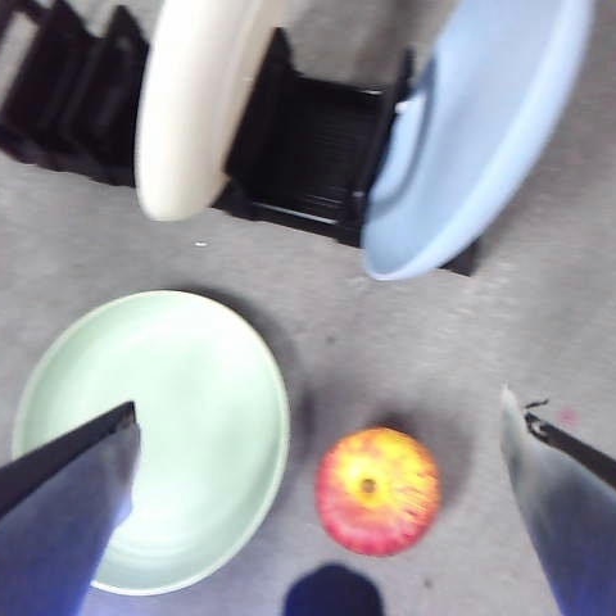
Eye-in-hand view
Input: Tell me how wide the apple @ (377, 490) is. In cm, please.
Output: 6.8 cm
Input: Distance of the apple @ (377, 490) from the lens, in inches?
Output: 12.3 in
